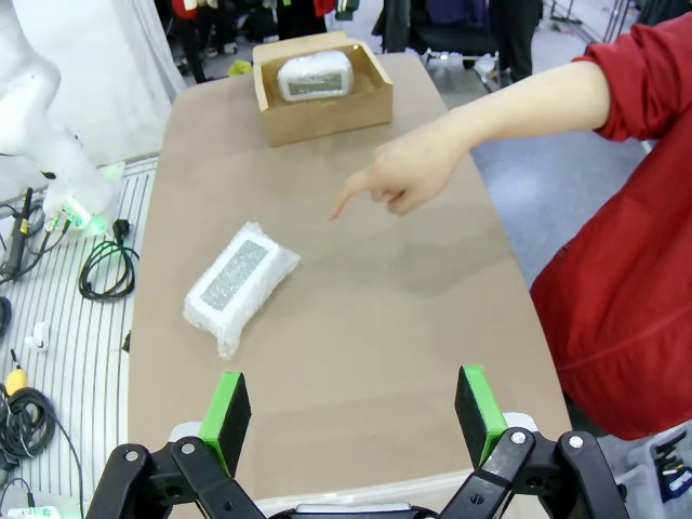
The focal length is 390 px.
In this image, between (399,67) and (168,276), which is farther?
(399,67)

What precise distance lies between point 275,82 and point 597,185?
1.85 metres

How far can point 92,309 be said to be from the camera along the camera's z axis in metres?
0.71

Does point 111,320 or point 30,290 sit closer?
point 111,320

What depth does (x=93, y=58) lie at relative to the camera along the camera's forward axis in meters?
1.36

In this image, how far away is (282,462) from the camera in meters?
0.44

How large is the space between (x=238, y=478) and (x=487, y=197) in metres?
0.56

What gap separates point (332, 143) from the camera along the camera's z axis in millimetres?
708

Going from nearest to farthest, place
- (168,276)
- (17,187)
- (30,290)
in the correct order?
1. (168,276)
2. (30,290)
3. (17,187)

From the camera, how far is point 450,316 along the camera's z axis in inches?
20.62

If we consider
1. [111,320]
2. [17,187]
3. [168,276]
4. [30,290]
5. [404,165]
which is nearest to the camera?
[404,165]

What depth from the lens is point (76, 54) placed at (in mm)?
1301

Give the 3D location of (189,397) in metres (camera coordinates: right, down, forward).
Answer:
(-0.211, 0.177, 0.484)

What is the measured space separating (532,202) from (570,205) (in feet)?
0.72

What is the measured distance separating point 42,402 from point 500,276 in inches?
33.63

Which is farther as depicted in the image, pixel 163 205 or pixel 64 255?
pixel 64 255

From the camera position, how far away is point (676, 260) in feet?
1.13

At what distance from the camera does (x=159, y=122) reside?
182.5 centimetres

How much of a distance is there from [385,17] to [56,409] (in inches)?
89.84

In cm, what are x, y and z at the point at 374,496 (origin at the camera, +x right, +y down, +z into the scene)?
(2.9, 23.4, 35.3)

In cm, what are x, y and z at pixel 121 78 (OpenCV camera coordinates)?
(-107.1, -89.7, 151.3)

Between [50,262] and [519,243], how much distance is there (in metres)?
1.74

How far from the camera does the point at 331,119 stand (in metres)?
0.69
